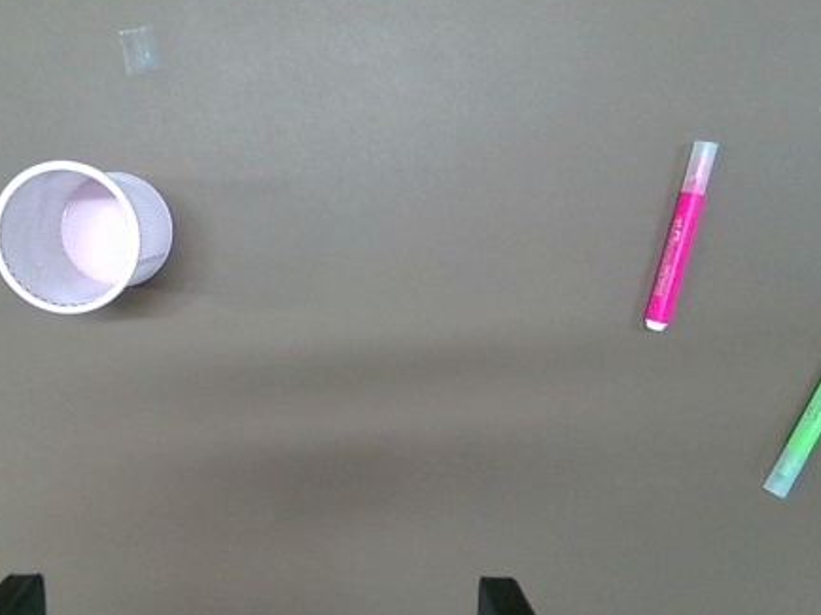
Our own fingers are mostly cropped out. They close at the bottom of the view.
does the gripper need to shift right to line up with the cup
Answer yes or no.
no
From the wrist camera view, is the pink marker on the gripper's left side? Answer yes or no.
no
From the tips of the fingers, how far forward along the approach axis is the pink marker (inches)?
13.5 inches
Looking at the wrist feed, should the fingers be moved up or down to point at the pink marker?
up
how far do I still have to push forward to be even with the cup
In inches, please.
13.4 inches
